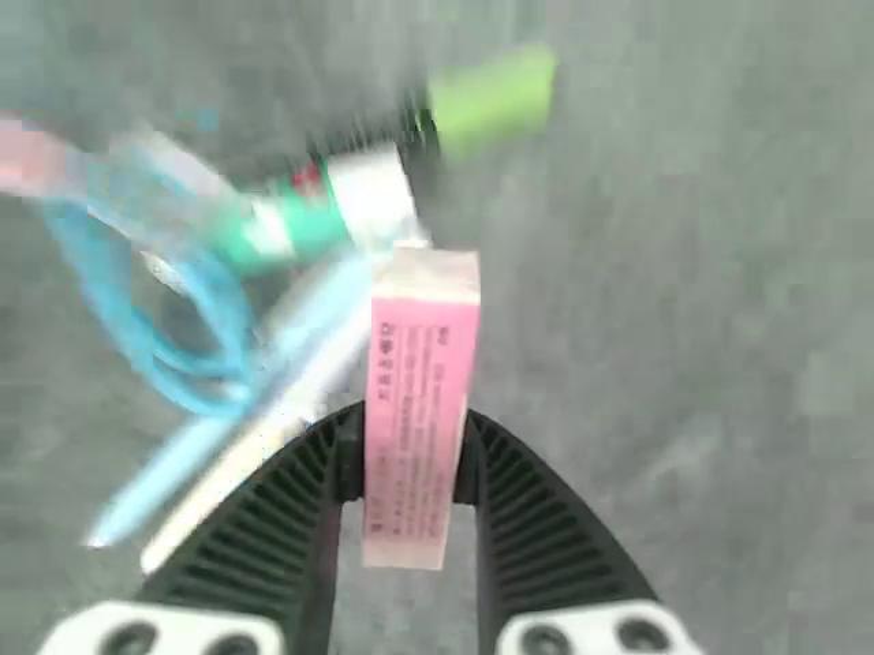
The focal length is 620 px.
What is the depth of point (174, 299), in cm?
20.8
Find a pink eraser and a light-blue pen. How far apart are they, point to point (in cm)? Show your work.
Pink eraser: at (426, 289), depth: about 10.4 cm
Light-blue pen: at (325, 306), depth: about 20.6 cm
Difference in the image plane: about 3.4 cm
Depth difference = 20.6 - 10.4 = 10.2 cm
Total distance = sqrt(difference in the image plane^2 + depth difference^2) = sqrt(3.4^2 + 10.2^2) = 10.8 cm
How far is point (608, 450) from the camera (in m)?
0.220
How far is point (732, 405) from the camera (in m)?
0.221
